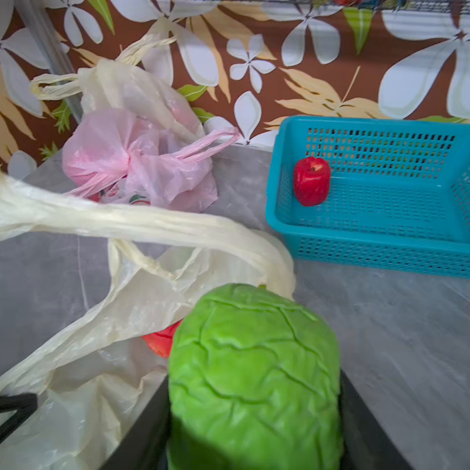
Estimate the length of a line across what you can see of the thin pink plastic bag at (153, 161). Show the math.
Actual span ≈ 24.0 cm
Endpoints: (63, 146), (210, 171)
Apparent span = √((210 - 63)² + (171 - 146)²) = 149 px
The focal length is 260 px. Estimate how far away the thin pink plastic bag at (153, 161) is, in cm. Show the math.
Depth = focal length · actual span / apparent span = 260 · 24.0 / 149 = 41.9 cm
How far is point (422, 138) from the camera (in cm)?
46.4
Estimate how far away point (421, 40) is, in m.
0.412
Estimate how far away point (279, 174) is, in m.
0.397
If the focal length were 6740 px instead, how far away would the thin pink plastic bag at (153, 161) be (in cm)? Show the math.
Depth = focal length · actual span / apparent span = 6740 · 24.0 / 149 = 1085.6 cm
